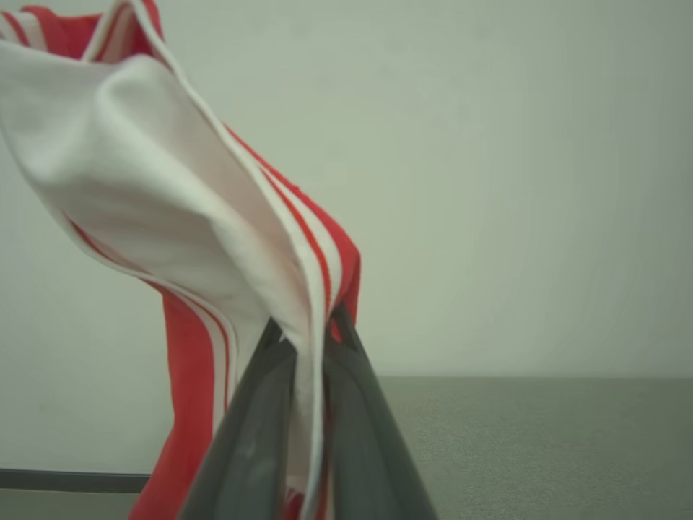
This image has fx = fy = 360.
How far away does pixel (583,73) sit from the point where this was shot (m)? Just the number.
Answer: 0.513
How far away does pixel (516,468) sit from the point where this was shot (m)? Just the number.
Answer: 0.405
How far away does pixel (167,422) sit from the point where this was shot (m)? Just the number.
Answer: 0.616
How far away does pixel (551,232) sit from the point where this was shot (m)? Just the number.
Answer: 0.575
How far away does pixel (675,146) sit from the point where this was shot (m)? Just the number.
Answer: 0.553
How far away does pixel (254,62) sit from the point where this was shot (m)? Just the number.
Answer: 0.475
